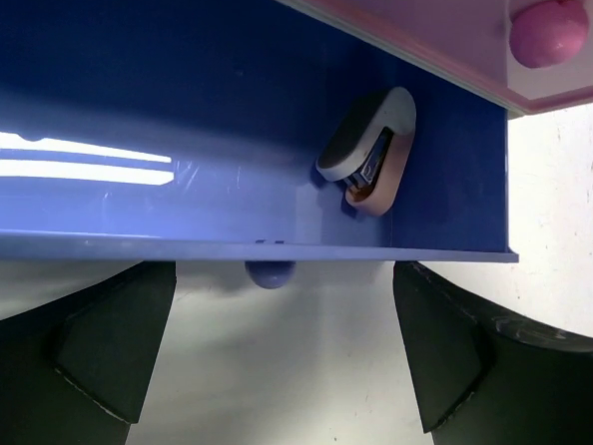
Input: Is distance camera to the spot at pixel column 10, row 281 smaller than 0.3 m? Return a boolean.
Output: True
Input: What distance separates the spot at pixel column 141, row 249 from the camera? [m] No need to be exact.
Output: 0.08 m.
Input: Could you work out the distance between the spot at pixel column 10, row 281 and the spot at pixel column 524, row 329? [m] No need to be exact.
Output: 0.15 m.
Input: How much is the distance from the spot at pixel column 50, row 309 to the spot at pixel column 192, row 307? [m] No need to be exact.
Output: 0.08 m.
